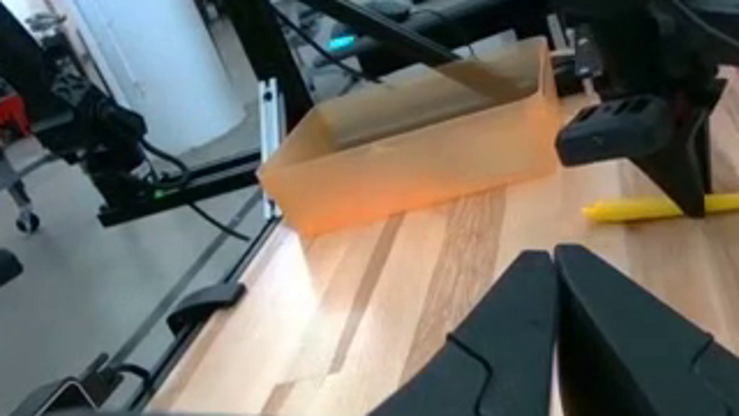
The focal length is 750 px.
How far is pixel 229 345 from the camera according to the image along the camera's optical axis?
0.55 meters

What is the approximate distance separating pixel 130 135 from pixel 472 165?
480 millimetres

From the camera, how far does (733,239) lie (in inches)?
16.36

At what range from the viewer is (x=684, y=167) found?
0.43m

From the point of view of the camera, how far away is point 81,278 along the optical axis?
3.61 m

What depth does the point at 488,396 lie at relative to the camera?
0.06 meters

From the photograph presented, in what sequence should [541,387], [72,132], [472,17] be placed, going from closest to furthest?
[541,387] < [72,132] < [472,17]

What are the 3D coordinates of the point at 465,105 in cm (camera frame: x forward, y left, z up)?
(76.0, -10.0, 10.6)

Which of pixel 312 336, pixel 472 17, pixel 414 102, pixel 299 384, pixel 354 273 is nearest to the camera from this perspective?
pixel 299 384

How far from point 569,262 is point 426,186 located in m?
0.53

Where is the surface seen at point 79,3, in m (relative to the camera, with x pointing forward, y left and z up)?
(4.614, 1.685, 1.215)

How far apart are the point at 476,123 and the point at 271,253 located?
215 mm

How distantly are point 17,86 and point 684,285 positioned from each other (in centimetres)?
77.5

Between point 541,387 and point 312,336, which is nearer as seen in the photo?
point 541,387

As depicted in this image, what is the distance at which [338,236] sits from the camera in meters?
0.66

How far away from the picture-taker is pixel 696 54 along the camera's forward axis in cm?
39.1

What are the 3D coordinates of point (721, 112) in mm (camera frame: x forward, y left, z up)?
(571, -287, 77)

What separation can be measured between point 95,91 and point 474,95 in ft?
1.47

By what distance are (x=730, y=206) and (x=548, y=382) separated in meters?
0.43

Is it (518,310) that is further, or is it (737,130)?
(737,130)

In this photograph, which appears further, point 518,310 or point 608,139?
point 608,139

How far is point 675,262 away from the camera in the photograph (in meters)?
0.42

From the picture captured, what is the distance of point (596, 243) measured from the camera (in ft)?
1.55
